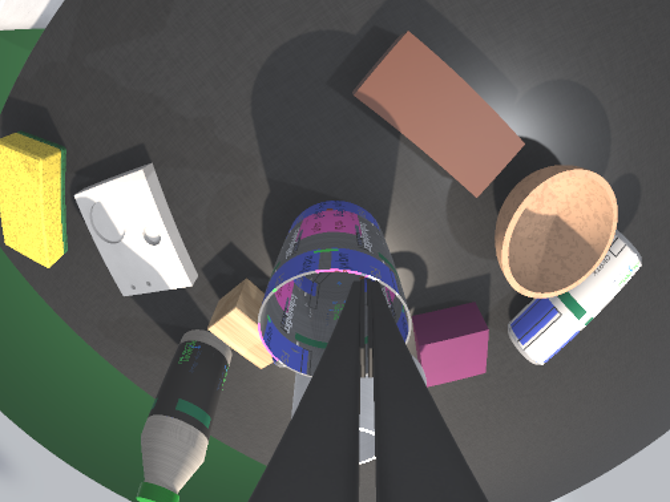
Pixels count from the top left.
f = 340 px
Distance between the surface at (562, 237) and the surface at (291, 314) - 22 cm
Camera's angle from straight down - 30 deg
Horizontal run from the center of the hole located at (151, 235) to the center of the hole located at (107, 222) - 4 cm
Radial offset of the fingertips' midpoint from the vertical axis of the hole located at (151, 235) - 15 cm
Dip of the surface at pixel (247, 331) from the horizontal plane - 0 deg
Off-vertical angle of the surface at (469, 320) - 0 deg
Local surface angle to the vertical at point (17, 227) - 90 deg
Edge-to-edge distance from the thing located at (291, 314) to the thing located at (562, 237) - 7 cm
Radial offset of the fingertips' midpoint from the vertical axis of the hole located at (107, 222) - 19 cm
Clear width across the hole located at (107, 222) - 4 cm
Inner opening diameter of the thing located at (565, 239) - 9 cm
